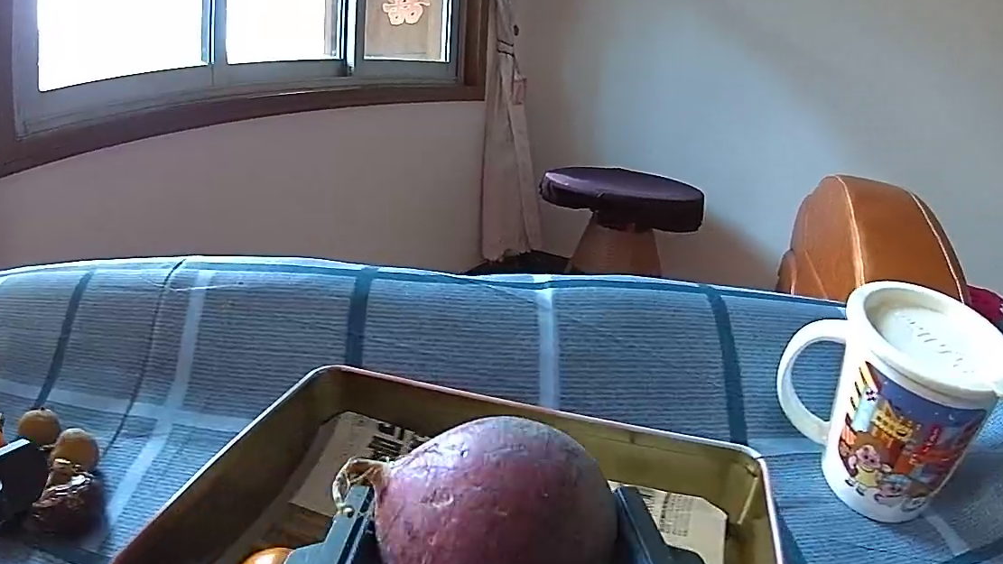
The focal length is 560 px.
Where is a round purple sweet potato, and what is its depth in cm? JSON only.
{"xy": [496, 523], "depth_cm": 9.0}
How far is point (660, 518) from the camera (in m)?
0.23
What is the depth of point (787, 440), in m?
0.28
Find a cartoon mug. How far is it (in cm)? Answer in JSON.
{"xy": [927, 368], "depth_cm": 18.1}
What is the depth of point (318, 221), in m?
1.59
